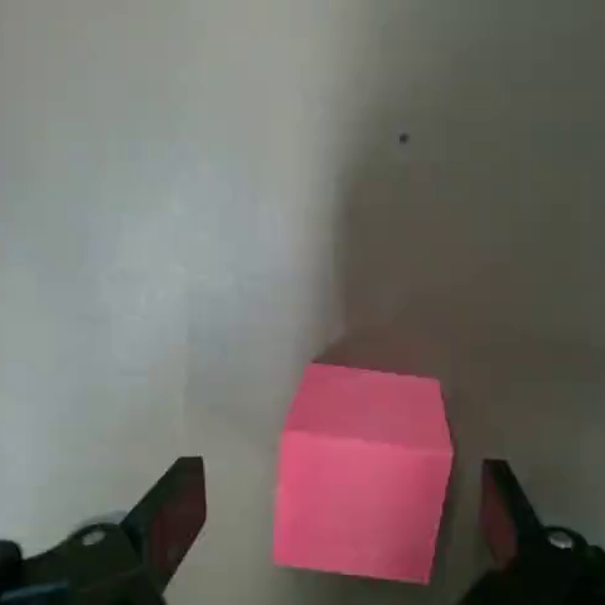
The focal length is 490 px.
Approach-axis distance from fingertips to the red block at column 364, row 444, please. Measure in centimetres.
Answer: Something like 1.1 centimetres.
